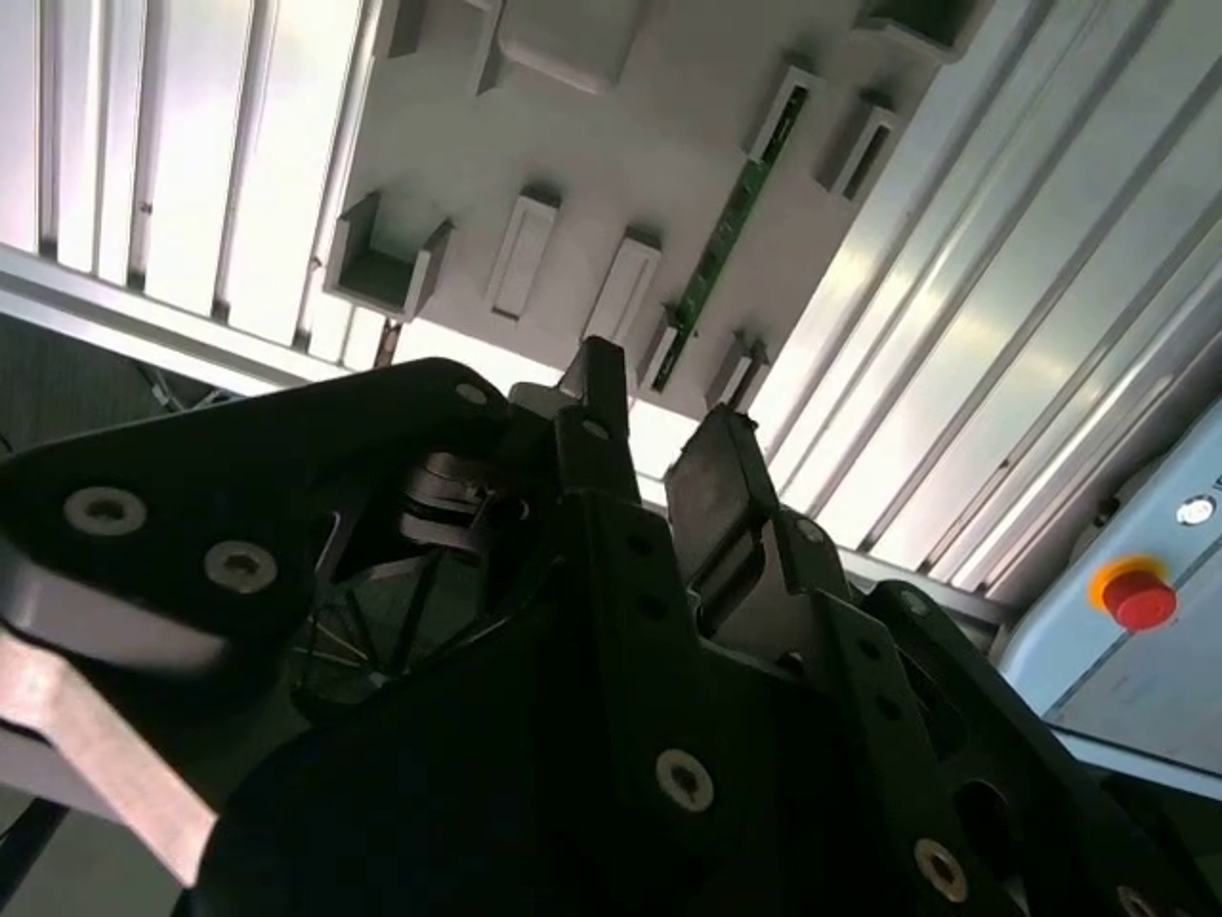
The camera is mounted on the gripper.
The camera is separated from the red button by 365 mm.
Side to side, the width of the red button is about 30 mm.
